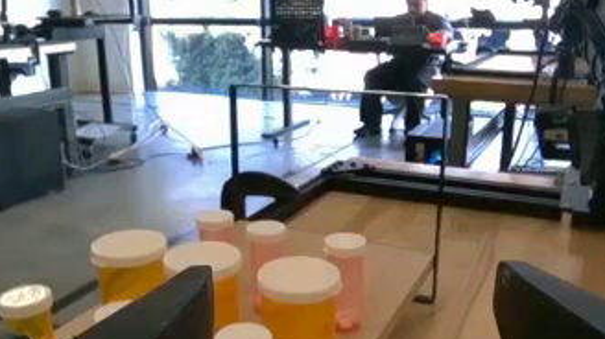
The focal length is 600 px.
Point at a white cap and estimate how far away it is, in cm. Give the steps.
Position in the image: (299, 280)
Opposite edges: (259, 280), (340, 280)
Apparent size = 340 - 259 = 81 px
True size ≈ 4.4 cm
Depth = focal length · true size / apparent size = 600 · 4.4 / 81 = 32.6 cm
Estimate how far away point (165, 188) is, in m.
3.477
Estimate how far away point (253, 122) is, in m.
4.370
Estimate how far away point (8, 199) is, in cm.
319.1
